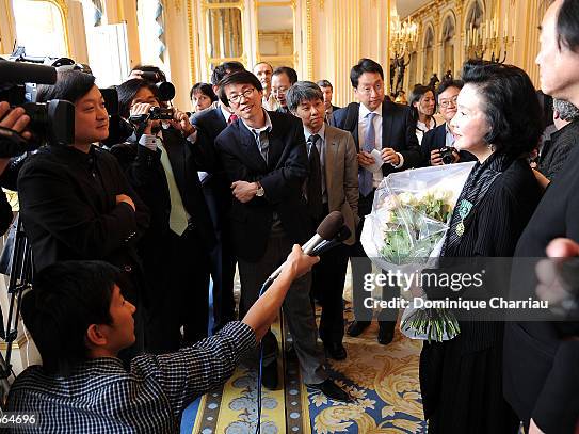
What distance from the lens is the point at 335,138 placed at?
255cm

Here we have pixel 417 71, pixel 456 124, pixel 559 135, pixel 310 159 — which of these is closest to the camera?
pixel 456 124

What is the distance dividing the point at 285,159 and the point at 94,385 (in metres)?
1.51

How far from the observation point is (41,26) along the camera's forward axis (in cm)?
517

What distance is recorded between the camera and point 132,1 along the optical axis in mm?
6560

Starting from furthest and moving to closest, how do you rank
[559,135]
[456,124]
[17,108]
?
[559,135] > [456,124] > [17,108]

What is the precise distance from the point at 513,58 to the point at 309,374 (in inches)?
333

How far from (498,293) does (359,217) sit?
4.97 feet

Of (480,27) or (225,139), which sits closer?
(225,139)

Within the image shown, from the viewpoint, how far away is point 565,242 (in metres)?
0.70

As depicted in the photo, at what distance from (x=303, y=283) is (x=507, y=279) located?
113 cm

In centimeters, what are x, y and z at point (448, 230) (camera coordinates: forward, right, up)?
(144, 49, -4)

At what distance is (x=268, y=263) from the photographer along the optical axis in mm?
2294

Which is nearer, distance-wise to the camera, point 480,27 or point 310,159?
point 310,159

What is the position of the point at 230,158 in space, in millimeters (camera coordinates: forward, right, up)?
(2263, -285, 285)

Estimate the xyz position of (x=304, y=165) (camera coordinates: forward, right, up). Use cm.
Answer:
(222, 7, 24)

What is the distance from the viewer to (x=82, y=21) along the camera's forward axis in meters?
5.55

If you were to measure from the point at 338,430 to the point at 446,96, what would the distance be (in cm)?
205

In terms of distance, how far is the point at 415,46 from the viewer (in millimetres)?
12980

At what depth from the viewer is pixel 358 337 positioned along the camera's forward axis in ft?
9.49

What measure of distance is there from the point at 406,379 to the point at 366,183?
114cm

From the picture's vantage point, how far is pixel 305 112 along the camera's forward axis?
252cm

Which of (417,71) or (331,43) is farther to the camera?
(417,71)
